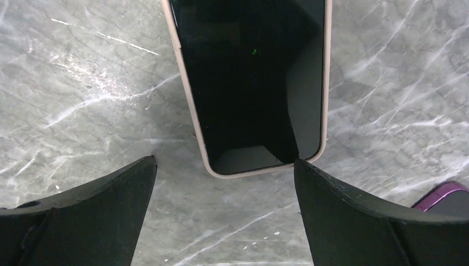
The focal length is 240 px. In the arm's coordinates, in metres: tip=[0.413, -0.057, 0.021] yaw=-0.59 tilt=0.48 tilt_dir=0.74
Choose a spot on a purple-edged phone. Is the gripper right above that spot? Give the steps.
Purple-edged phone: at (445, 201)
Spot straight below the gripper: (223, 159)
Error right in the picture: about 0.168 m
Error up in the picture: about -0.041 m
Picture right, in the arm's axes = (cos(yaw), sin(yaw)) = (cos(-0.59), sin(-0.59)) = (0.831, -0.556)
Picture up, in the arm's axes = (-sin(yaw), cos(yaw)) = (0.556, 0.831)
Move = error right * picture right + error up * picture up = 0.168 * (0.831, -0.556) + (-0.041) * (0.556, 0.831) = (0.117, -0.127) m
New position = tip + move = (0.413, -0.057) + (0.117, -0.127) = (0.530, -0.184) m
Length of the move = sqrt(0.117^2 + (-0.127)^2) = 0.173 m
Lined up (within 0.02 m)? 0.173 >= 0.02, so no
